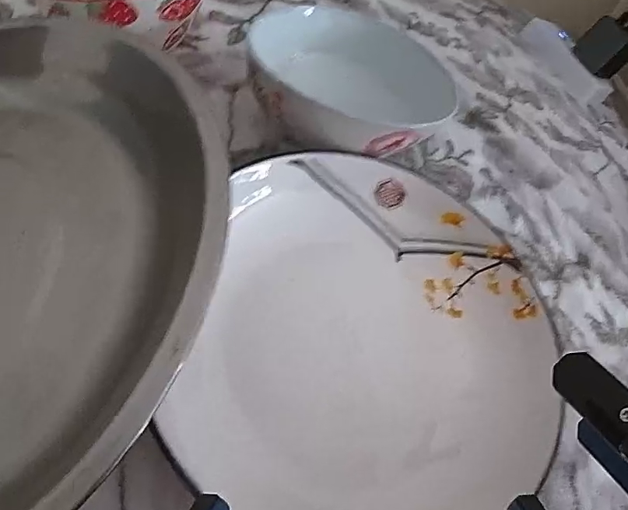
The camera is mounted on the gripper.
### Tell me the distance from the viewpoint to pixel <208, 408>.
16.7 centimetres

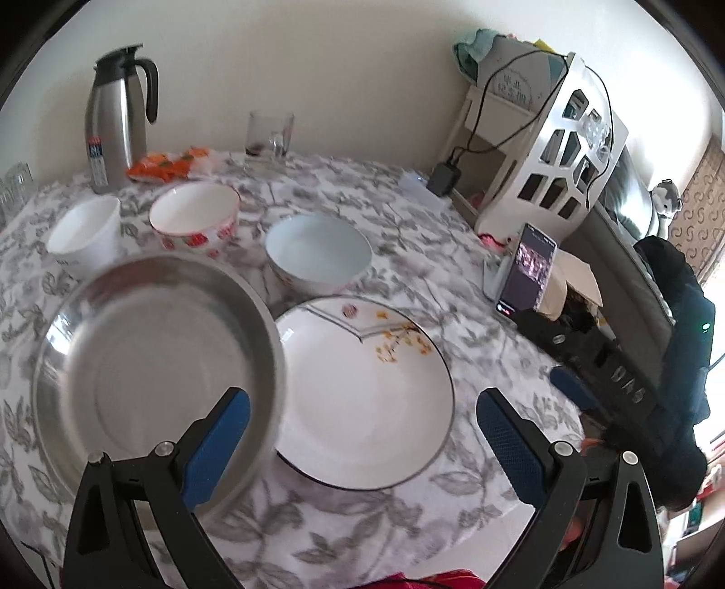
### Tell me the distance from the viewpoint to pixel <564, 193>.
50.9 centimetres

